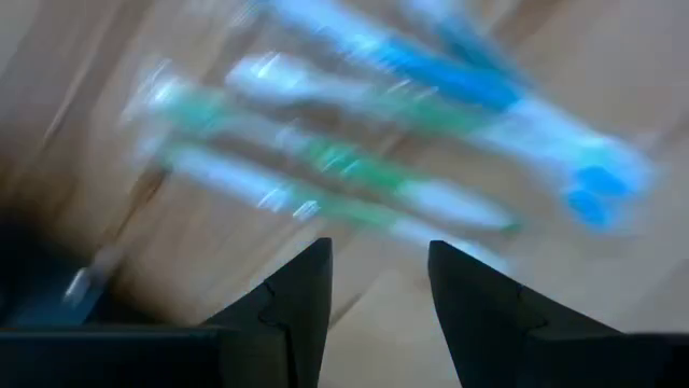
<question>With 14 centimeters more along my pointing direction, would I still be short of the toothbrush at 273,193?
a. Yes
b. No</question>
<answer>b</answer>
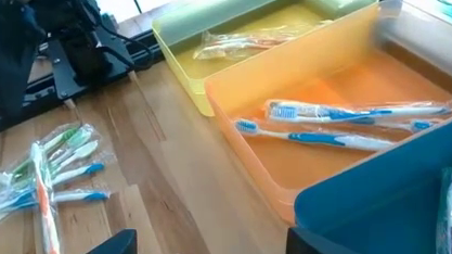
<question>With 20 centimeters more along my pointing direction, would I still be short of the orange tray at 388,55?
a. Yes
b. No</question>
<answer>a</answer>
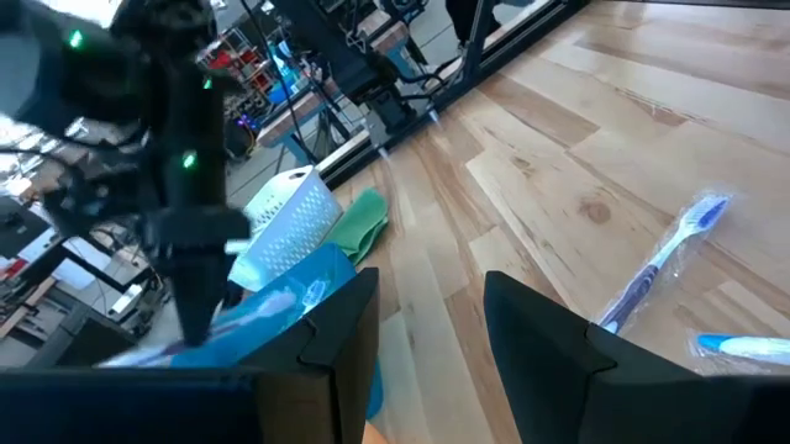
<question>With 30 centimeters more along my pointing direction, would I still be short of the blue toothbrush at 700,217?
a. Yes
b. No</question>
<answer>b</answer>
